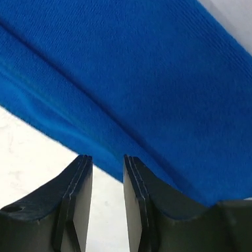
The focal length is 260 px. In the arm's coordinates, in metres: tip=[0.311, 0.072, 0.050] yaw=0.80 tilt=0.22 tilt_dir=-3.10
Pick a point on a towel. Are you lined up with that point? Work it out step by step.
Towel: at (161, 66)
Going straight down, the gripper lands at: (113, 111)
Offset right in the image ≈ 0.028 m
Offset up in the image ≈ 0.037 m
Image right, in the arm's axes = (cos(yaw), sin(yaw)) = (cos(0.80), sin(0.80)) = (0.697, 0.717)
Image up, in the arm's axes = (-sin(yaw), cos(yaw)) = (-0.717, 0.697)
Move = offset right × image right + offset up × image up = 0.028 × (0.697, 0.717) + 0.037 × (-0.717, 0.697) = (-0.007, 0.046) m
New position = tip + move = (0.311, 0.072) + (-0.007, 0.046) = (0.304, 0.118) m
Length of the move = √((-0.007)² + 0.046²) = 0.047 m
Lined up (within 0.02 m)? 0.047 ≥ 0.02, so no
